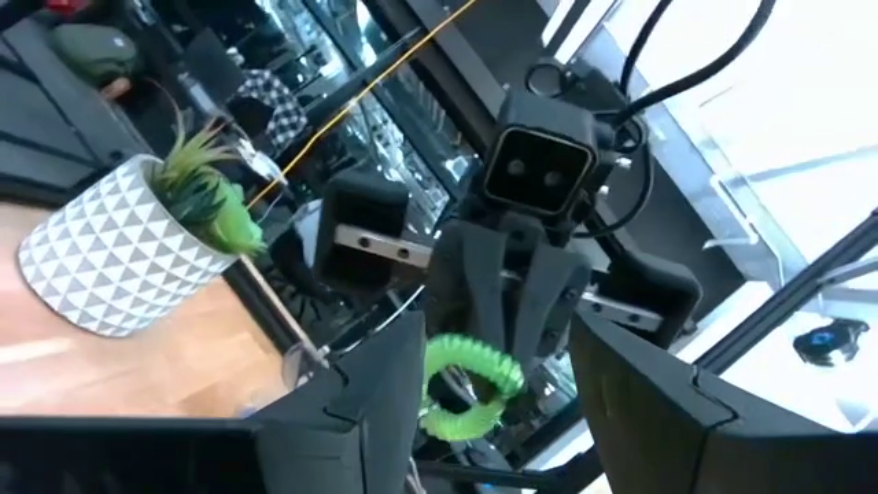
<question>Which is closer to the end-of-arm tool, the green coil at (458,350) or the plant pot at (114,262)?</question>
<answer>The green coil</answer>
